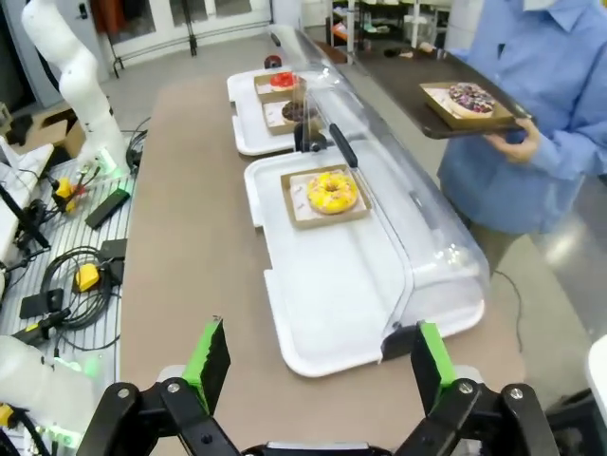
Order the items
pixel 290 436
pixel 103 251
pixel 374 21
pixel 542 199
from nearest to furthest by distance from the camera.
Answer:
1. pixel 290 436
2. pixel 542 199
3. pixel 103 251
4. pixel 374 21

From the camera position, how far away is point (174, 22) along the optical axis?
3355 millimetres

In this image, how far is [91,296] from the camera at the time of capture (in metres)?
0.706

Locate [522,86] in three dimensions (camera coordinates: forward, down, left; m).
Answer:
(0.559, -0.305, -0.444)

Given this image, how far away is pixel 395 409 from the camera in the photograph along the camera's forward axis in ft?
1.347

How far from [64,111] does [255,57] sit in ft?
6.469

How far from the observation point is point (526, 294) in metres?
1.454

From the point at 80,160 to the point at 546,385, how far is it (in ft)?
6.670

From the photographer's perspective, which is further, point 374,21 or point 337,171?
point 374,21

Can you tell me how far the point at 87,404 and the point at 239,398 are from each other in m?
0.353

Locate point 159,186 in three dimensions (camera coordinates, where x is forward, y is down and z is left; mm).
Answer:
(725, -112, 327)

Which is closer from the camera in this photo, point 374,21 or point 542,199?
point 542,199

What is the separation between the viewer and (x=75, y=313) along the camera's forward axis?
67.8cm

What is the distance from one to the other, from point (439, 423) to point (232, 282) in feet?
1.668

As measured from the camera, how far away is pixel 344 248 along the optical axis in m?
0.577

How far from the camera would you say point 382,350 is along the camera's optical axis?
0.428m

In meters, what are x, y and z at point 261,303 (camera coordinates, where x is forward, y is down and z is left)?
(0.534, 0.106, 0.069)

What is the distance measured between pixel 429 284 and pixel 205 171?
56.7cm

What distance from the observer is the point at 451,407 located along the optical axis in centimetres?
8.1

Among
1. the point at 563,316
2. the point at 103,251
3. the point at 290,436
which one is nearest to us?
the point at 290,436

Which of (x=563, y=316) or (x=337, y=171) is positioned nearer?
(x=337, y=171)

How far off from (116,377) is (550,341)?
1698mm

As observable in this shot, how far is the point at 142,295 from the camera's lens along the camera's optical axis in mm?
547
